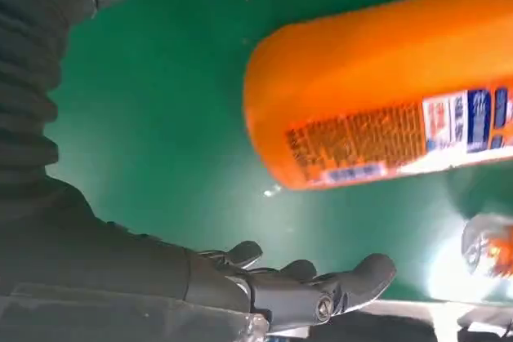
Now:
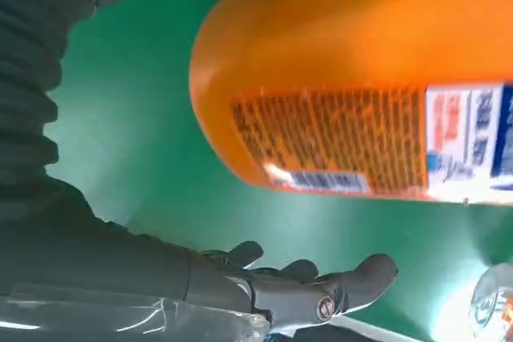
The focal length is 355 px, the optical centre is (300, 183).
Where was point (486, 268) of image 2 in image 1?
[466, 222]
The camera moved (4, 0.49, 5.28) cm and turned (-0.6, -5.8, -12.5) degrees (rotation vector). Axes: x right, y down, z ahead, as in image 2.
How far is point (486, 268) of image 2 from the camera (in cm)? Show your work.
In image 1: (466, 222)
Lens distortion: small
Without the rotation = (466, 222) rotated by (0.6, 5.8, 12.5) degrees = (499, 261)
Disparity in x = 499 − 486 = 13 px
Pixels from centre = 499 − 300 = 199 px
Depth = (focal length × move right − pixels from centre × move ahead) / disparity = (355 × 4 − 199 × 5.28) / 13 = (1420 − 1050.72) / 13 = 369.28 / 13 = 28.4 cm
